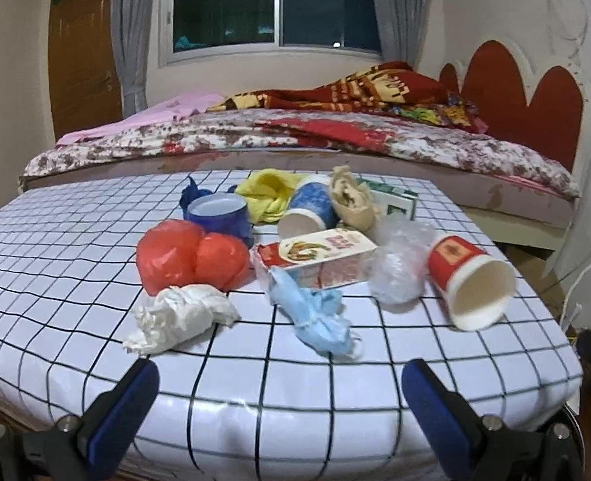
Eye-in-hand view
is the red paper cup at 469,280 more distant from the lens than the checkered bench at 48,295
No.
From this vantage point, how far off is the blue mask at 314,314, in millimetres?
200 mm.
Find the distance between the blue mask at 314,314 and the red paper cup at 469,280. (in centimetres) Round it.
13 cm.
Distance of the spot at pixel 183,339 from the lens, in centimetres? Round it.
20 cm.
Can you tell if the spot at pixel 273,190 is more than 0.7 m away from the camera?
No.
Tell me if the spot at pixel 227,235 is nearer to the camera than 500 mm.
Yes.
